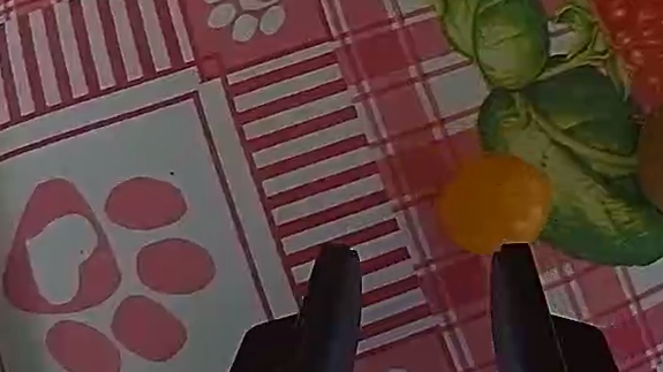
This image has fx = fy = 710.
Input: Is there more horizontal room between the small orange round fruit at (494, 204) and the left edge of the photo than between it and the right edge?
Output: yes
Input: To centre the small orange round fruit at (494, 204) in the next shot, should the wrist yaw right or left?
Output: right
